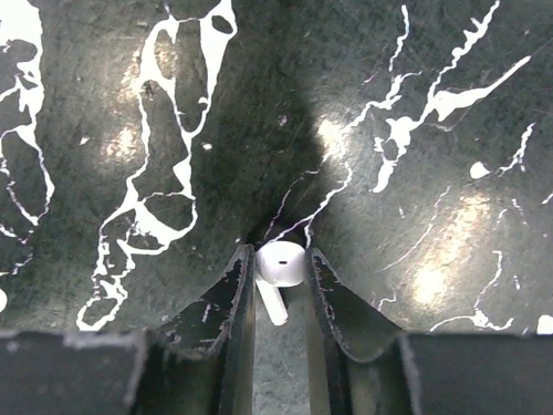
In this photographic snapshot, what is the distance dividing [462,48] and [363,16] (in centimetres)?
3.4

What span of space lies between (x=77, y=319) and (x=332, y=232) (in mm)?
97

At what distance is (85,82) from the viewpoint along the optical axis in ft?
0.445

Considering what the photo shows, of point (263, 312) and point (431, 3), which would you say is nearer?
point (431, 3)

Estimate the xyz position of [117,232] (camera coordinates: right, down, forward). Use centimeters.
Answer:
(-5.4, 0.9, 15.0)

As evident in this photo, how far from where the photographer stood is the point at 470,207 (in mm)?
150

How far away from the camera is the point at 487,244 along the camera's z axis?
0.154m

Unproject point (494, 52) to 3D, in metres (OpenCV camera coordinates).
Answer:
(0.070, -0.050, 0.136)

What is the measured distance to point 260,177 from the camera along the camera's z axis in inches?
5.73

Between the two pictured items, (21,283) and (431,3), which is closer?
(431,3)

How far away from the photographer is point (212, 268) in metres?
0.154

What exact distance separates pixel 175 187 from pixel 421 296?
0.097 m

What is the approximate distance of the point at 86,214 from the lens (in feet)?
0.484

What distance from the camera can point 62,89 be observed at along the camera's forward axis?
0.446ft

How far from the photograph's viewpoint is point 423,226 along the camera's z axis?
0.498ft

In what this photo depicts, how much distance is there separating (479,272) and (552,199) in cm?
3.6

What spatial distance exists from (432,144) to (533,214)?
46mm

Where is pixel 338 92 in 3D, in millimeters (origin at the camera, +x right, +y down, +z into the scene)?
(20, -37, 138)

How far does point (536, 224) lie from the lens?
0.500 feet

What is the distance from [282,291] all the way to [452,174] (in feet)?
0.238
